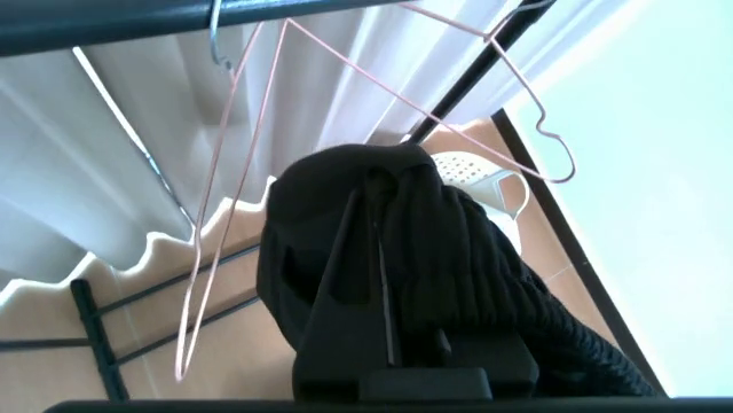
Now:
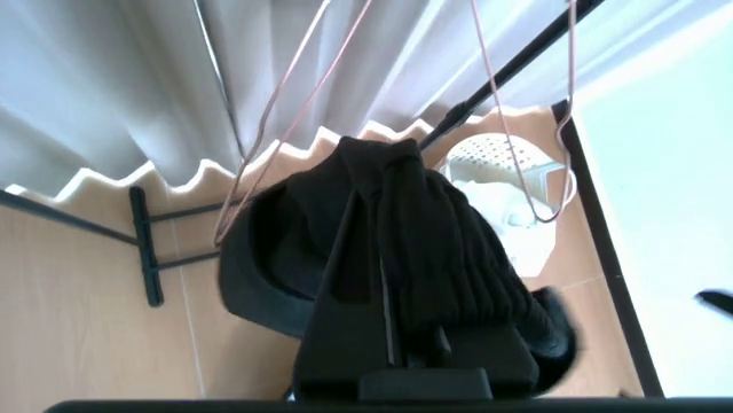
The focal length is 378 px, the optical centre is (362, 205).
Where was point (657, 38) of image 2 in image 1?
[569, 40]
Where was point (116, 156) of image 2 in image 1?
[50, 258]
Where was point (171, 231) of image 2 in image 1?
[125, 318]
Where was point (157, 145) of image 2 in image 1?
[95, 234]
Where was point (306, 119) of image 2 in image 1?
[252, 173]
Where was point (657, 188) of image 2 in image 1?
[601, 175]
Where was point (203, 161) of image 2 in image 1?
[149, 235]
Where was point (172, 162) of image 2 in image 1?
[116, 246]
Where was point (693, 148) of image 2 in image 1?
[623, 133]
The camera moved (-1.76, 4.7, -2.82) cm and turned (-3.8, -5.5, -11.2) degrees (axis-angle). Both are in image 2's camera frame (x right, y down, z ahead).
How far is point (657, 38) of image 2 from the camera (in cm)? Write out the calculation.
Match in image 1: (569, 40)
Lens distortion: small
Corrected for the turn = (569, 40) rotated by (3.8, 5.5, 11.2) degrees = (660, 49)
Shift in y = 49 - 38 = 11 px
Pixels from centre = 49 - 205 = -156 px
Depth = (focal length · move down - pixels from centre · move ahead) / shift = (378 · 4.7 - (-156) · (-2.82)) / 11 = (1776.6 - 439.92) / 11 = 1336.68 / 11 = 121.5 cm
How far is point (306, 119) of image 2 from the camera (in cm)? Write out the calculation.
Match in image 1: (252, 173)
Lens distortion: small
Corrected for the turn = (252, 173) rotated by (3.8, 5.5, 11.2) degrees = (300, 132)
Shift in y = 132 - 119 = 13 px
Pixels from centre = 132 - 205 = -73 px
Depth = (focal length · move down - pixels from centre · move ahead) / shift = (378 · 4.7 - (-73) · (-2.82)) / 13 = (1776.6 - 205.86) / 13 = 1570.74 / 13 = 120.8 cm
